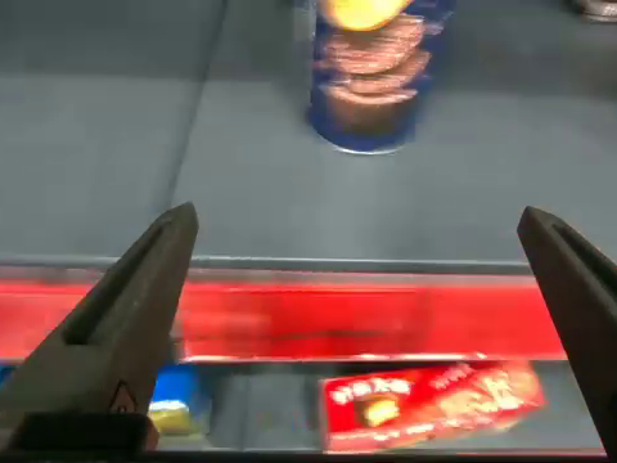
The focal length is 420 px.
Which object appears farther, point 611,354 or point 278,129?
point 278,129

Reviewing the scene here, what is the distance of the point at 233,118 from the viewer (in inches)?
9.41

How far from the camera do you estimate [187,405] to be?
43.9 cm

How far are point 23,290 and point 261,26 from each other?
8.73 inches

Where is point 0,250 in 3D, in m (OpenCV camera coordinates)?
(-0.132, 0.008, 0.186)

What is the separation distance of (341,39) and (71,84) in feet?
0.558

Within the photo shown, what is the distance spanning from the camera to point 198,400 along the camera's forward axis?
1.560 feet

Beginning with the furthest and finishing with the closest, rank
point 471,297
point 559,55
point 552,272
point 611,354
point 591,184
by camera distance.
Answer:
point 559,55 → point 591,184 → point 471,297 → point 552,272 → point 611,354

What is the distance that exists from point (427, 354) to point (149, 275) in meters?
0.145

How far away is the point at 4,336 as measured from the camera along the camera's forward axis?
18.8 centimetres

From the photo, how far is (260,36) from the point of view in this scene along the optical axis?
28.7 cm

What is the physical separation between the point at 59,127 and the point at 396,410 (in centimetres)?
39.7

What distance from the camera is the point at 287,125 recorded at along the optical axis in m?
0.237

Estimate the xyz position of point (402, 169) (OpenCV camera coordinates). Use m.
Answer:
(0.050, -0.033, 0.220)

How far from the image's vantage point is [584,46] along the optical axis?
0.959 ft

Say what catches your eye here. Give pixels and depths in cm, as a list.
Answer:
- red packet (436,399): 44.9 cm
- red shelf-edge strip (309,317): 18.6 cm

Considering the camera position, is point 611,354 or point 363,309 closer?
point 611,354

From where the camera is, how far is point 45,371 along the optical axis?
0.234 feet
